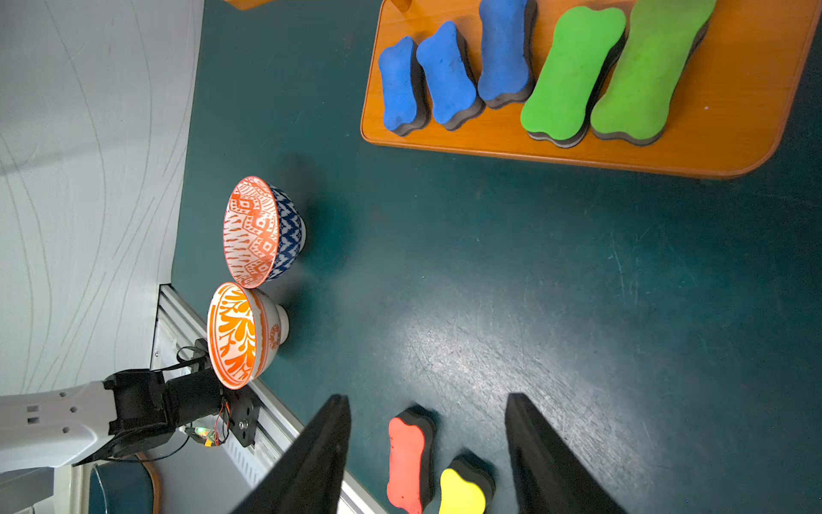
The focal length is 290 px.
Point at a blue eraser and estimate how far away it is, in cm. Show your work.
Pixel: (443, 50)
Opposite edges: (436, 33), (462, 123)
Size in pixels = √((462 - 436)² + (123 - 33)²) = 94 px
True size ≈ 7.1 cm
Distance from the camera = focal length × true size / size in pixels = 290 × 7.1 / 94 = 21.9 cm
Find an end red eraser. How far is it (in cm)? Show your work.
Pixel: (409, 491)
Opposite edges: (390, 460), (431, 461)
Size in pixels = √((431 - 390)² + (461 - 460)²) = 41 px
True size ≈ 3.6 cm
Distance from the camera = focal length × true size / size in pixels = 290 × 3.6 / 41 = 25.5 cm
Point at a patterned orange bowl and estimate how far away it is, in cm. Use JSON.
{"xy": [235, 334], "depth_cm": 37.2}
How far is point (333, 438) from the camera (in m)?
0.080
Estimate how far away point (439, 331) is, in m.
0.255
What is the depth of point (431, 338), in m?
0.260
